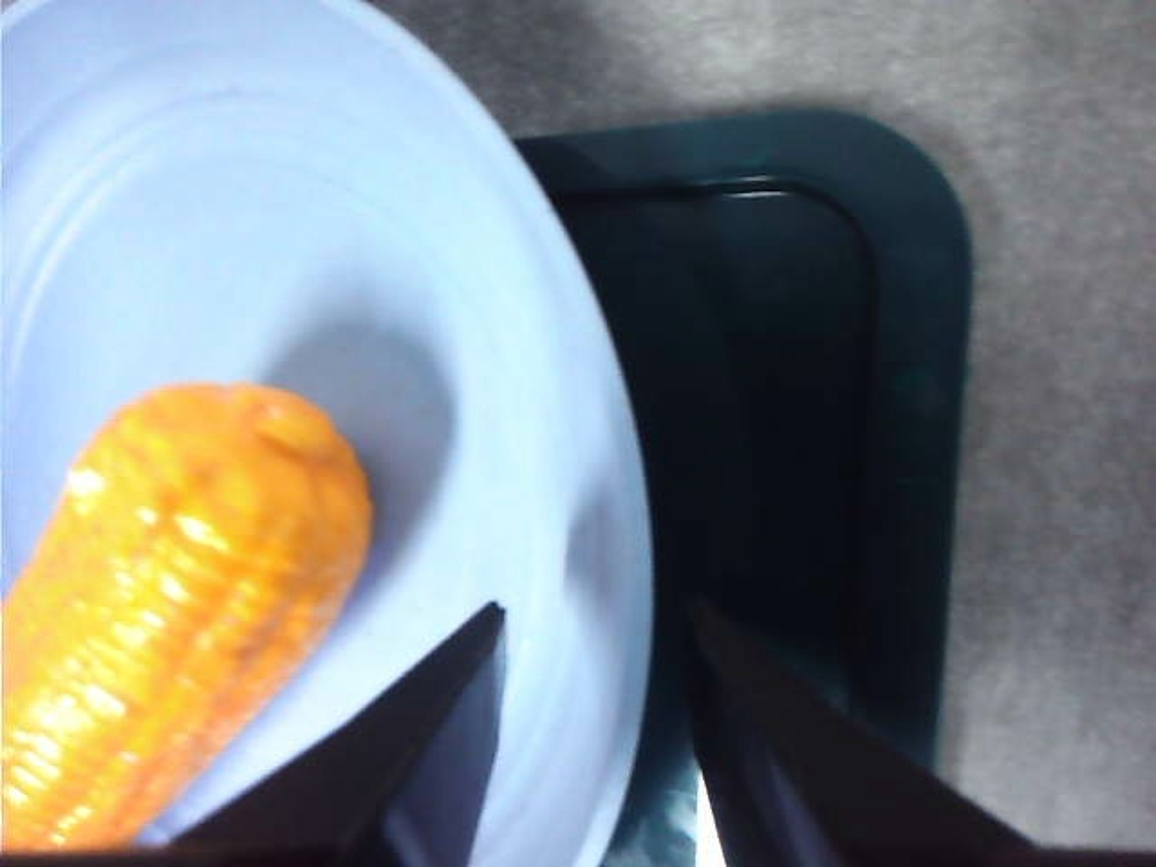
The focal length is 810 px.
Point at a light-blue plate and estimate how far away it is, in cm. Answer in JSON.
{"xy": [273, 217], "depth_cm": 16.6}
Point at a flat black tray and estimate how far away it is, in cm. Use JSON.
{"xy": [795, 416], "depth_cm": 12.9}
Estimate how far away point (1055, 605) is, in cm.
11.8
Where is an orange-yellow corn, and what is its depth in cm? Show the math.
Pixel: (165, 598)
Opposite edges: (40, 543), (265, 704)
Size in the image = √((265 − 40)² + (704 − 543)²) = 277 px
Real size ≈ 4.7 cm
Distance from the camera = focal length × real size / size in the image = 810 × 4.7 / 277 = 13.7 cm
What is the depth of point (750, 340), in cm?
13.1
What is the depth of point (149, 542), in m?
0.124
